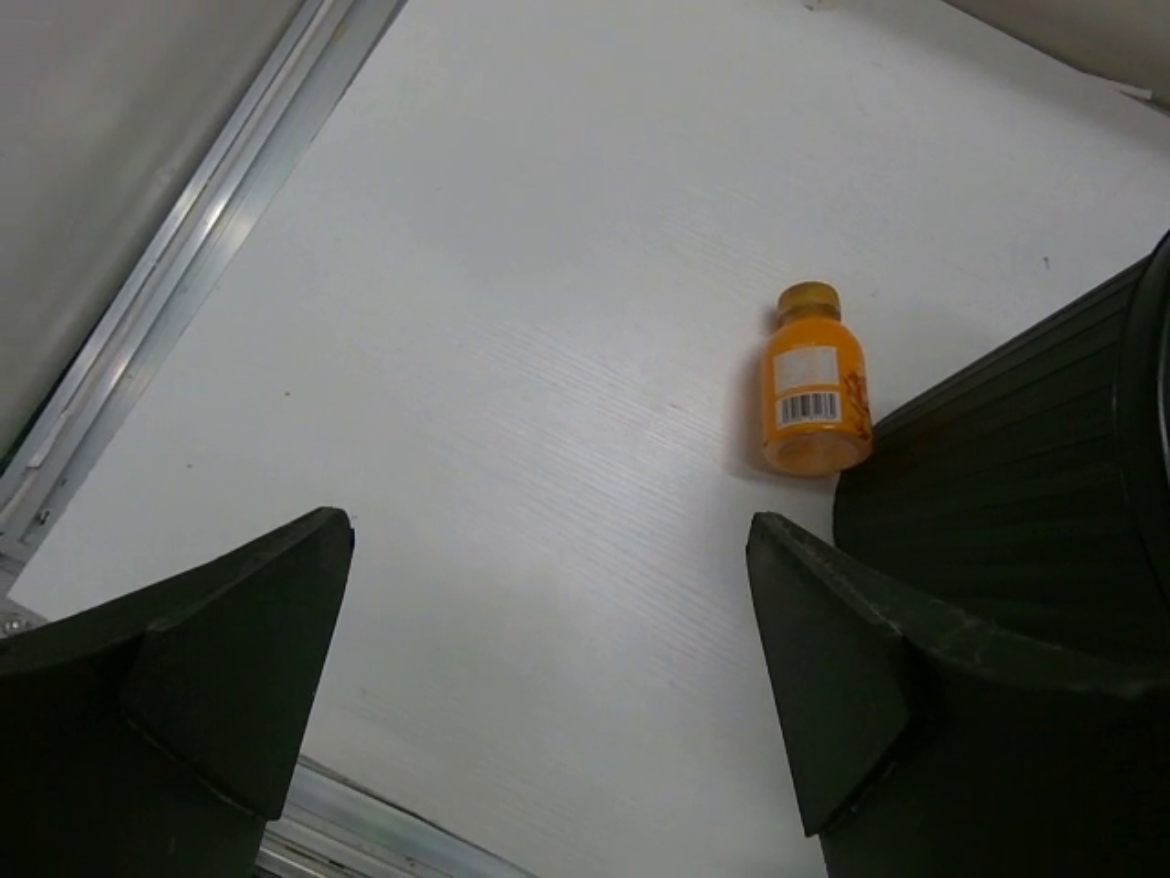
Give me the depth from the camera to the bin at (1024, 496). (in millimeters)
277 mm from the camera.
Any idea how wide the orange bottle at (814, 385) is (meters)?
Roughly 0.061 m.
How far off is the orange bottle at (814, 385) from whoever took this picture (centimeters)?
Around 41.4 cm.
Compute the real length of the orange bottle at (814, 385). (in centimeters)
It's 12.3 cm long.
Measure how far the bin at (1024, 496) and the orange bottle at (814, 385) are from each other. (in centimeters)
My estimate is 15.1 cm.
